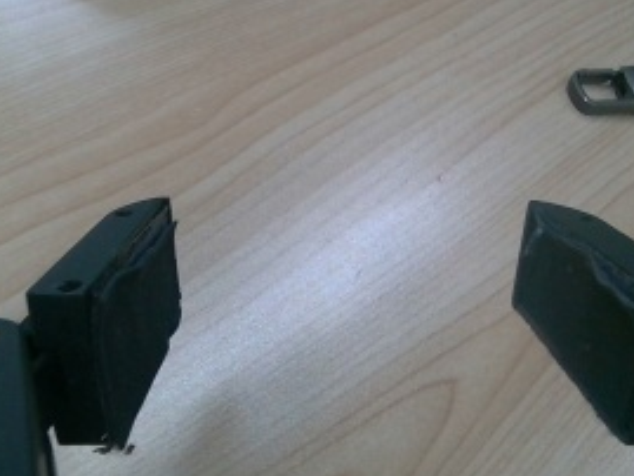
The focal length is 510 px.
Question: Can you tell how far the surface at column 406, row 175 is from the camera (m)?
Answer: 0.182 metres

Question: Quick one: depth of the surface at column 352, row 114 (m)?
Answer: 0.195 metres

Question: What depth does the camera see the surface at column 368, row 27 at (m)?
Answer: 0.224 metres

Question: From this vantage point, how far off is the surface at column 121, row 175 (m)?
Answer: 0.171 metres

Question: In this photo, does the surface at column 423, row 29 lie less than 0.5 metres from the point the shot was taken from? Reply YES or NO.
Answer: YES

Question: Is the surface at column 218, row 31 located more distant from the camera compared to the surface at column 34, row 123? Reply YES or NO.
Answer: YES

